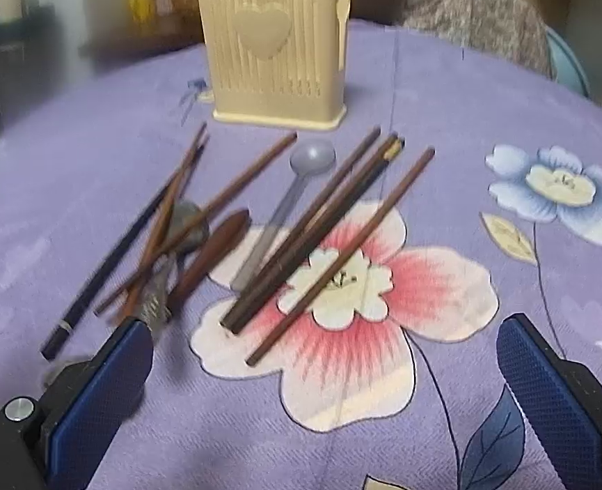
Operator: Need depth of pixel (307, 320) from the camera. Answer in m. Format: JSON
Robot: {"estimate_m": 0.220}
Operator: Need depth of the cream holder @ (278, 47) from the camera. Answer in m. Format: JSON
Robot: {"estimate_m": 0.356}
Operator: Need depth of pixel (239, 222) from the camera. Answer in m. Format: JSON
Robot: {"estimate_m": 0.273}
